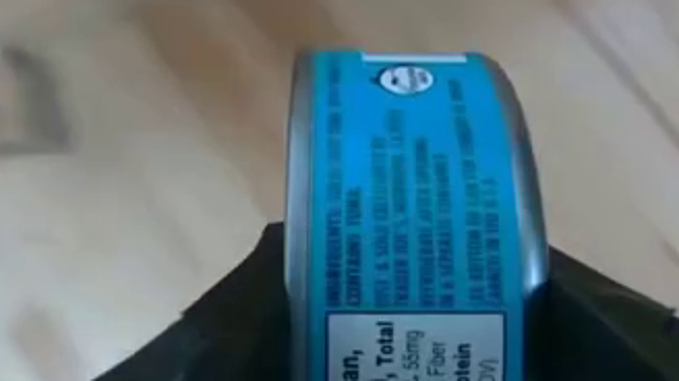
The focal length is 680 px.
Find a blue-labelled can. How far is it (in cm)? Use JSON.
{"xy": [419, 237], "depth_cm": 8.6}
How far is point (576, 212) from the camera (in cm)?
26.6
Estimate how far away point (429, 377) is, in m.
0.083
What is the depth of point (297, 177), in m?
0.091
